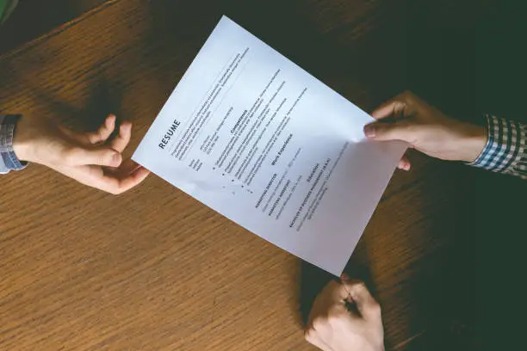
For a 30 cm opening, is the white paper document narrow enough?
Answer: yep
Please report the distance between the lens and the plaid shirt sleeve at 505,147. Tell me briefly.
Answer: The plaid shirt sleeve at 505,147 is at a depth of 80.2 cm.
